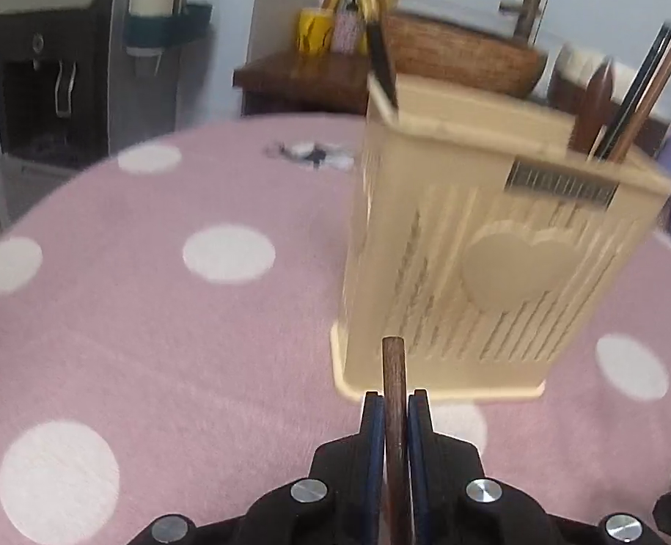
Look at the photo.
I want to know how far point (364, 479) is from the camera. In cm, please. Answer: 8.3 centimetres
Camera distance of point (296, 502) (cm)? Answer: 7.6 centimetres
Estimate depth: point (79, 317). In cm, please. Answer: 25.6 centimetres
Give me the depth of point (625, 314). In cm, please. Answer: 33.8 centimetres
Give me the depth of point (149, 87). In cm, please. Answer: 79.4 centimetres
